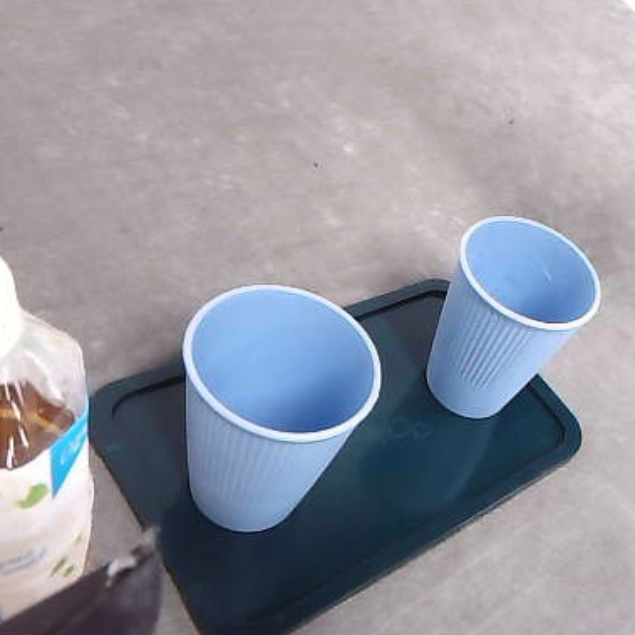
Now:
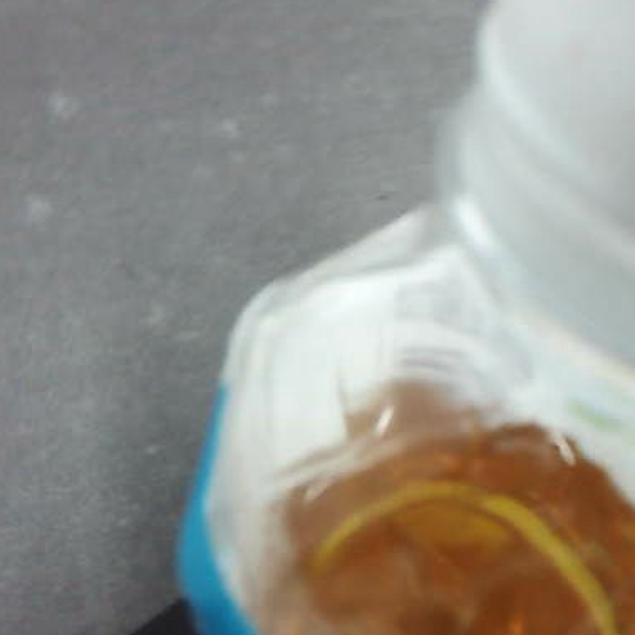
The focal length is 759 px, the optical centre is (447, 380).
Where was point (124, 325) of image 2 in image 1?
out of view
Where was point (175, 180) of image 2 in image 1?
out of view
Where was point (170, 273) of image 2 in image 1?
out of view
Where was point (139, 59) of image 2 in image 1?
out of view
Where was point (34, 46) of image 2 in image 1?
out of view
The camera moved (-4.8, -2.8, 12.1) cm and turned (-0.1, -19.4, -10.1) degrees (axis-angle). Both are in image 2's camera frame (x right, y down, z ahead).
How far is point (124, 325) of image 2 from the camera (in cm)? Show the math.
Match in image 1: out of view, so can't triangulate
Depth ≈ 32.3 cm
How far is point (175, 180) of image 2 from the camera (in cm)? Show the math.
Match in image 1: out of view, so can't triangulate
Depth ≈ 37.3 cm
